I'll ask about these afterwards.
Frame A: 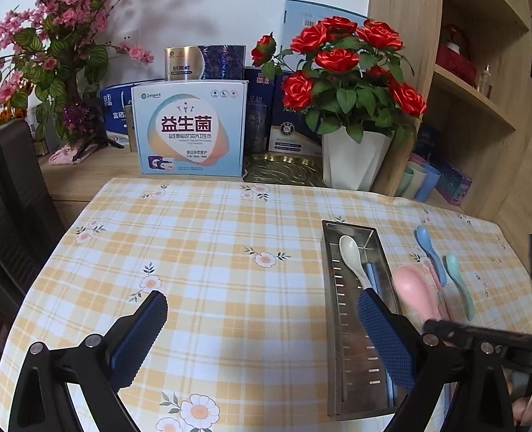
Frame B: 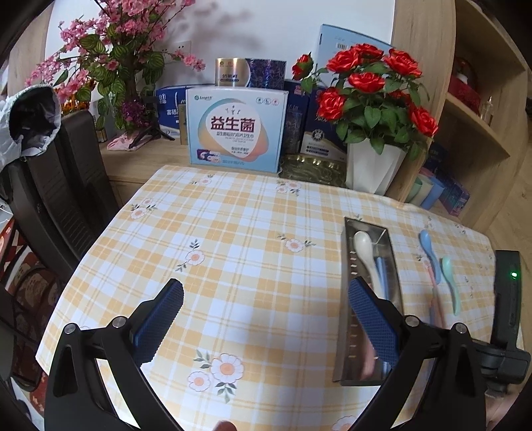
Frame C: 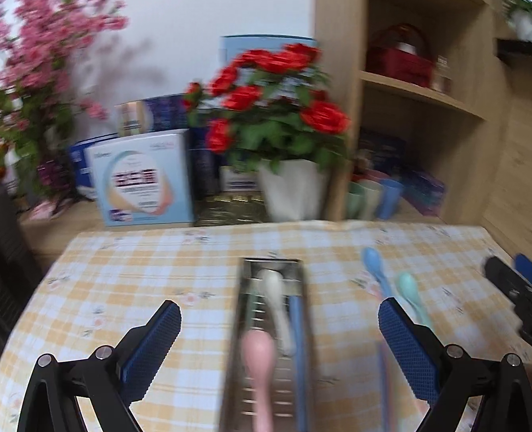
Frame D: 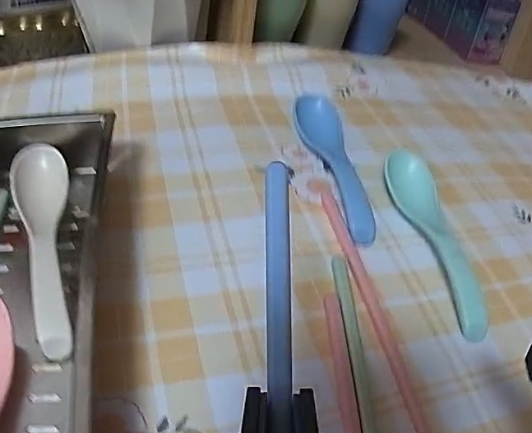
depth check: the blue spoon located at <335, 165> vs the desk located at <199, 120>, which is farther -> The desk, I'd say.
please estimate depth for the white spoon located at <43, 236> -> 25.3 centimeters.
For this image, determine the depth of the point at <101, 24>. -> It's 44.3 centimeters away.
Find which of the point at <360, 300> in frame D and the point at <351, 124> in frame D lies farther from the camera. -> The point at <351, 124> in frame D is farther.
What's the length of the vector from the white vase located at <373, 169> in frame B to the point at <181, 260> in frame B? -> That's roughly 46.7 centimeters.
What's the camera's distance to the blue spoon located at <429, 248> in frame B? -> 36.0 centimeters, roughly.
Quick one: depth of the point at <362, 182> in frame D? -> That's 35.3 centimeters.
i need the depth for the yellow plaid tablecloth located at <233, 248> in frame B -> Estimated at 33.2 centimeters.
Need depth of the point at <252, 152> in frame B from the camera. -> Maybe 55.3 centimeters.
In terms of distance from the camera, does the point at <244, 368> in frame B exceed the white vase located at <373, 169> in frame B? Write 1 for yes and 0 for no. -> 0
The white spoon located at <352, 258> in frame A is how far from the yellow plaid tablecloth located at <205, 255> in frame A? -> 22.3 centimeters
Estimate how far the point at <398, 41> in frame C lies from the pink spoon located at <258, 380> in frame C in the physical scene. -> Estimated: 93.7 centimeters.
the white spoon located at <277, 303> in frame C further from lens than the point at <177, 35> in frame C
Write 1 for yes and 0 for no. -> 0
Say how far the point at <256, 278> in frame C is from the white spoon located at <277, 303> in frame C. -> They're about 7.4 centimeters apart.
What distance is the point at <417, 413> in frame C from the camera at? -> Somewhere near 18.1 centimeters.
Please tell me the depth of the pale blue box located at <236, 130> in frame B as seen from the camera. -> Roughly 51.0 centimeters from the viewpoint.
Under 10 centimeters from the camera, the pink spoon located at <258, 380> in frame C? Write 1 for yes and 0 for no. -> 0
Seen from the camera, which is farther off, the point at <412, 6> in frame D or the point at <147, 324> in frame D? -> The more distant is the point at <412, 6> in frame D.
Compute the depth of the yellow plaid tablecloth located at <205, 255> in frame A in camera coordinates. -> Roughly 33.6 centimeters.
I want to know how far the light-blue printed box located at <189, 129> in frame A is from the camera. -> Close to 50.0 centimeters.
